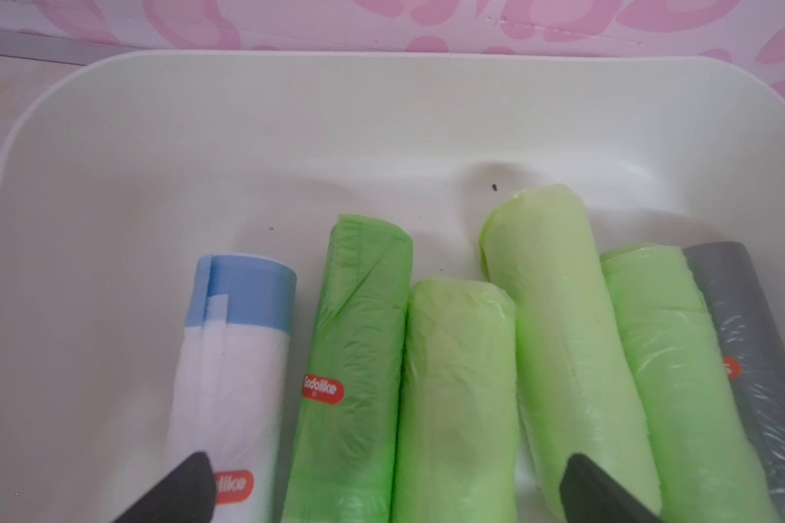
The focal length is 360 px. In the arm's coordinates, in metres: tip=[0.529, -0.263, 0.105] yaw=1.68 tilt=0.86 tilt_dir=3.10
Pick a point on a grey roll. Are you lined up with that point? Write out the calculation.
Grey roll: pixel (775, 413)
Where the gripper would land if lowered straight down: (366, 455)
Offset right in the picture ≈ 0.198 m
Offset up in the picture ≈ 0.015 m
Picture right, in the arm's axes = (cos(yaw), sin(yaw)) = (cos(1.68), sin(1.68)) = (-0.109, 0.994)
Picture up, in the arm's axes = (-sin(yaw), cos(yaw)) = (-0.994, -0.109)
Move = offset right × picture right + offset up × picture up = 0.198 × (-0.109, 0.994) + 0.015 × (-0.994, -0.109) = (-0.036, 0.195) m
Goal = tip + move = (0.529, -0.263) + (-0.036, 0.195) = (0.493, -0.068) m
Distance to move = √((-0.036)² + 0.195²) = 0.198 m
Lined up (within 0.02 m)? 0.198 ≥ 0.02, so no
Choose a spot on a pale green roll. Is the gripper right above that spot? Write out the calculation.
Pale green roll: pixel (580, 405)
Where the gripper would land if lowered straight down: (366, 455)
Offset right in the picture ≈ 0.094 m
Offset up in the picture ≈ 0.018 m
Picture right, in the arm's axes = (cos(yaw), sin(yaw)) = (cos(1.68), sin(1.68)) = (-0.109, 0.994)
Picture up, in the arm's axes = (-sin(yaw), cos(yaw)) = (-0.994, -0.109)
Move = offset right × picture right + offset up × picture up = 0.094 × (-0.109, 0.994) + 0.018 × (-0.994, -0.109) = (-0.028, 0.091) m
Goal = tip + move = (0.529, -0.263) + (-0.028, 0.091) = (0.501, -0.172) m
Distance to move = √((-0.028)² + 0.091²) = 0.095 m
Lined up (within 0.02 m)? 0.095 ≥ 0.02, so no
